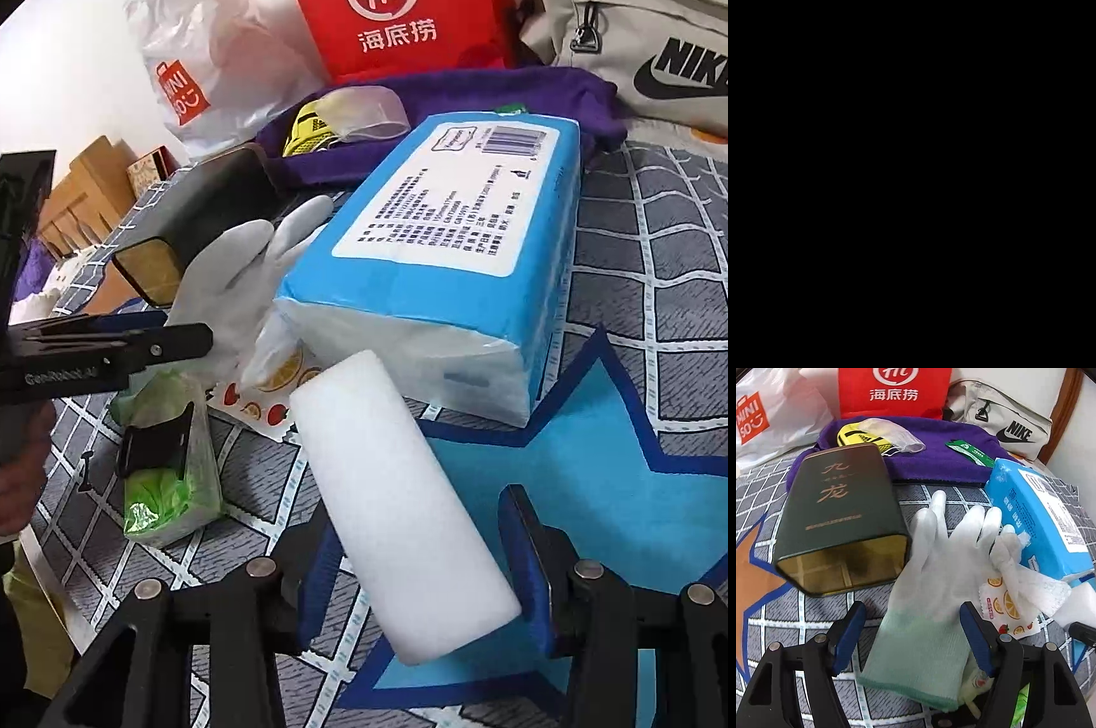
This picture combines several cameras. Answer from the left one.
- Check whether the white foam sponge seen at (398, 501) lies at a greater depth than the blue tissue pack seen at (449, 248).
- No
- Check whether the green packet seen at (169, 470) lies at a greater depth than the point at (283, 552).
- Yes
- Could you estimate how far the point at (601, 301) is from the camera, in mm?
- 151 mm
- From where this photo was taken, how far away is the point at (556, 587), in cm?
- 6.0 cm
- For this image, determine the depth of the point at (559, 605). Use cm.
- 5.7 cm
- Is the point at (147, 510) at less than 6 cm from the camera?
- No
